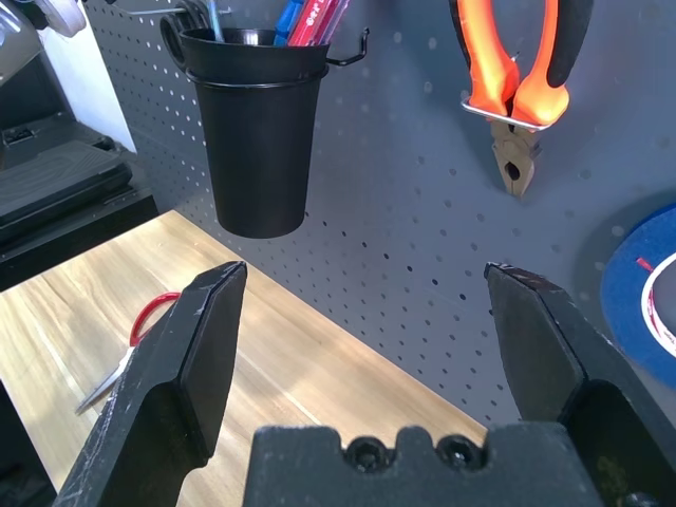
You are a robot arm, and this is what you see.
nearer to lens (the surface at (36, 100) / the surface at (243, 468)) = The surface at (243, 468).
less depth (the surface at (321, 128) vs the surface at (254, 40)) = The surface at (254, 40).
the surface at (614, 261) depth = 21.5 cm.
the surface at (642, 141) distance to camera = 19.2 cm.
